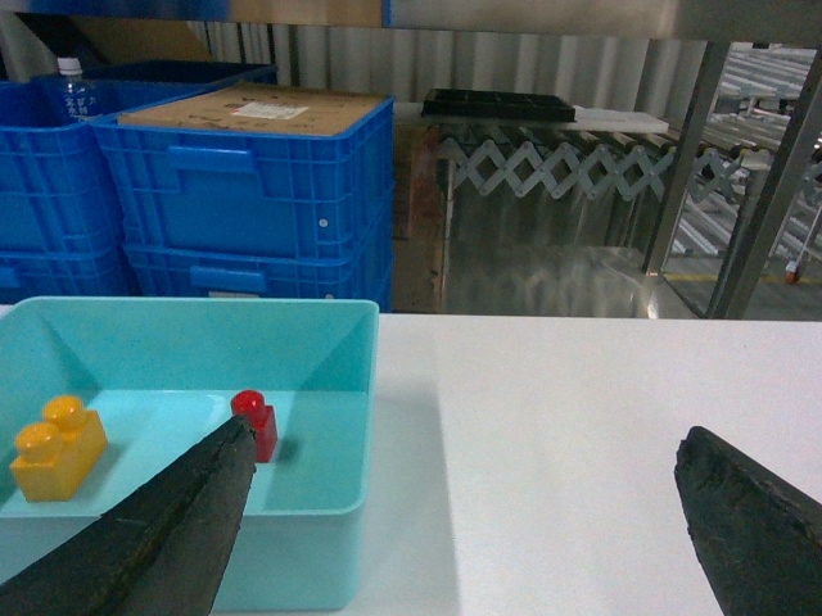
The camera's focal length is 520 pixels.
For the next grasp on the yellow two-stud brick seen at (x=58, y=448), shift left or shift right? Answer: Left.
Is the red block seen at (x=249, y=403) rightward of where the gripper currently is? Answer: no
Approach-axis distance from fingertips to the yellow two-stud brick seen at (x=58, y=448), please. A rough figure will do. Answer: That'd be 20 cm.
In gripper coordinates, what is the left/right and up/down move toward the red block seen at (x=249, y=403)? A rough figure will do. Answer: Move 14 cm left and 19 cm down.
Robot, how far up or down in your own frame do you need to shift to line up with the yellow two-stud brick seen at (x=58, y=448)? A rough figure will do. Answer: 20 cm down in the wrist view.
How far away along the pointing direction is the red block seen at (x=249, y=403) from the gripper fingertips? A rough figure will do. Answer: 24 cm in the pointing direction.
